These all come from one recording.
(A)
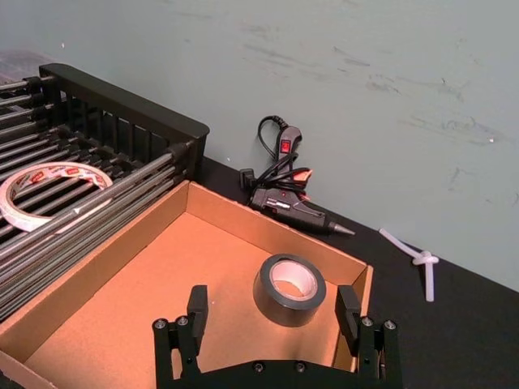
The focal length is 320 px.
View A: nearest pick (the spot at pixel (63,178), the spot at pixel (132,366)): spot at pixel (132,366)
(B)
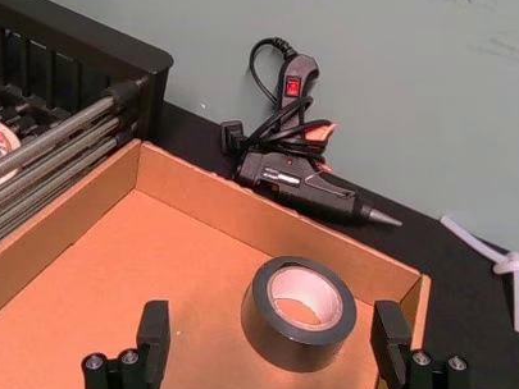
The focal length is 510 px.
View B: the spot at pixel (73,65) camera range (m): 0.328
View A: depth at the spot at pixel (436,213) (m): 0.358
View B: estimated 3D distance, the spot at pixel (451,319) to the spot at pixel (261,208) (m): 0.142
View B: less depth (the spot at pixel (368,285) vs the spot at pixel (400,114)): spot at pixel (368,285)
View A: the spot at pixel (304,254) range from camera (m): 0.310
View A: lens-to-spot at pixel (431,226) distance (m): 0.368
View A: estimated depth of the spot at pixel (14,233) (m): 0.267
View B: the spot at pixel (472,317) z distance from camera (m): 0.331
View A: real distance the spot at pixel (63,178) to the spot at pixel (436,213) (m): 0.406
